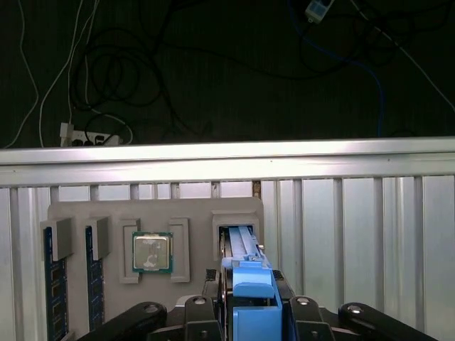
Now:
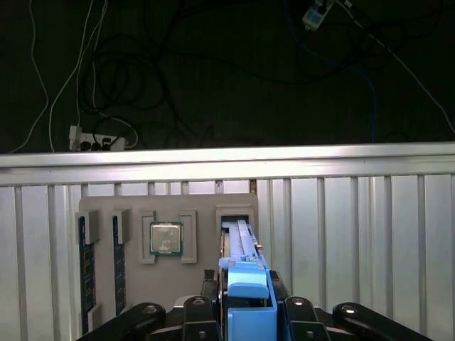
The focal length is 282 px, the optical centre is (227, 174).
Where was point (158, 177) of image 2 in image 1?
[143, 178]
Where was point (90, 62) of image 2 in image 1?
[82, 56]
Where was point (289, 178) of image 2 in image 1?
[300, 179]
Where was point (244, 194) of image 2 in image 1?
[246, 198]
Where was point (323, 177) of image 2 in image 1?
[340, 178]
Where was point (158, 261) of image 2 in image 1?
[143, 280]
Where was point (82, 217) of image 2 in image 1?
[49, 228]
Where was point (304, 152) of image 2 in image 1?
[318, 148]
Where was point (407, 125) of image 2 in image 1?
[415, 122]
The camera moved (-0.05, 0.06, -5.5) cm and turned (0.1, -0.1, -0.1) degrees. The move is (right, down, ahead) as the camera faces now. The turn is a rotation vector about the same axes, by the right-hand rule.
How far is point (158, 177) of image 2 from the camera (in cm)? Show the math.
Same point in image 1: (143, 178)
Lens distortion: small
With the camera's turn undone = (143, 178) rotated by (-0.1, 0.1, 0.1) degrees = (144, 178)
Parallax in x = 144 - 158 = -14 px
Pixels from centre = 144 - 227 = -83 px
Depth = (focal length * move right - pixels from centre * move ahead) / parallax = (282 * (-0.05) - (-83) * (-5.5)) / (-14) = (-14.1 - 456.5) / (-14) = -470.6 / (-14) = 33.6 cm
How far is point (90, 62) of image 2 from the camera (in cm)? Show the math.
Same point in image 1: (82, 56)
Lens distortion: small
With the camera's turn undone = (82, 56) rotated by (-0.1, 0.1, 0.1) degrees = (83, 56)
Parallax in x = 83 - 90 = -7 px, too small to triangulate
Estimated depth ≈ 116.3 cm
